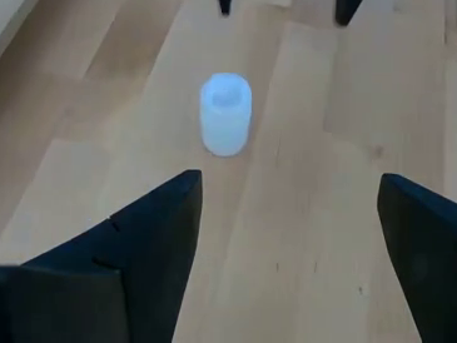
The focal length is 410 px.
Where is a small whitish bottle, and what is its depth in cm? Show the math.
Location: (224, 115)
Edge pixels: (199, 115), (251, 115)
Size in the image = 251 - 199 = 52 px
Actual size: about 3.2 cm
Distance from the camera = focal length * actual size / size in the image = 410 * 3.2 / 52 = 25.2 cm
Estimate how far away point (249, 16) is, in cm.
35.3
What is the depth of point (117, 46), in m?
0.328
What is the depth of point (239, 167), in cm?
28.8
